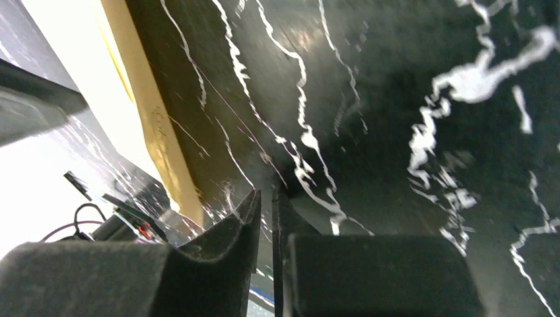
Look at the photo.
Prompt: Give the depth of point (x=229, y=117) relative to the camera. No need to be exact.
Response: 0.13 m

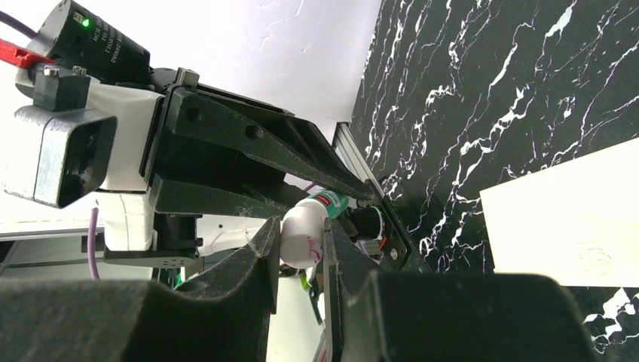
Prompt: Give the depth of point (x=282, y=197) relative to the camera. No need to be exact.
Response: 0.21 m

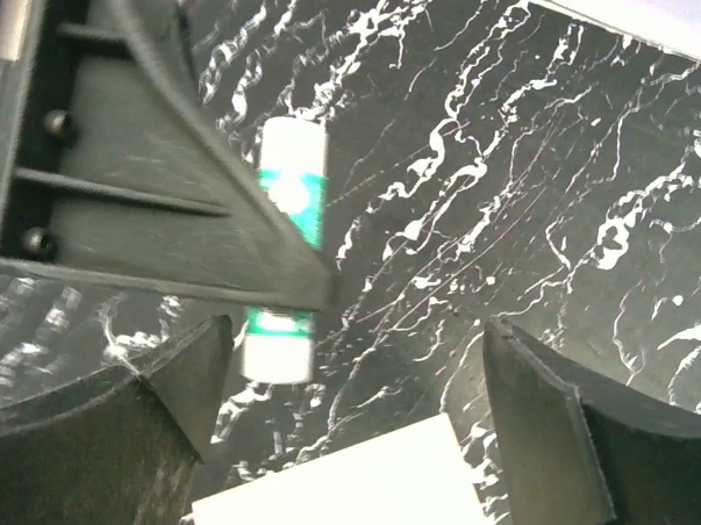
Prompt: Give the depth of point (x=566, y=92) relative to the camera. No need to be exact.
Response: 0.43 m

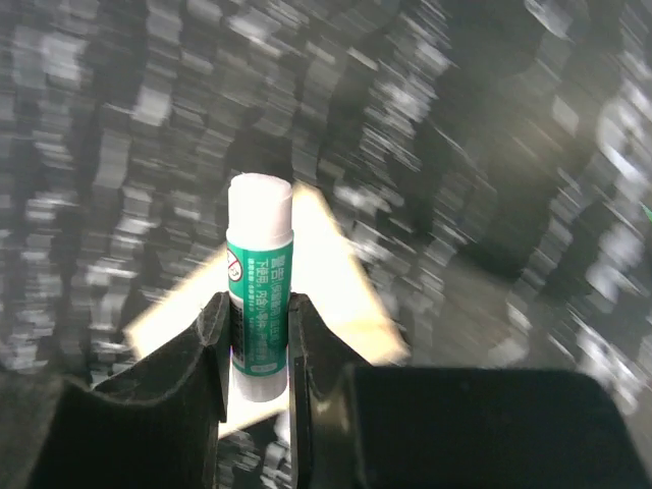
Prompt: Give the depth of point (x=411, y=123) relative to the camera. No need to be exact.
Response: 0.25 m

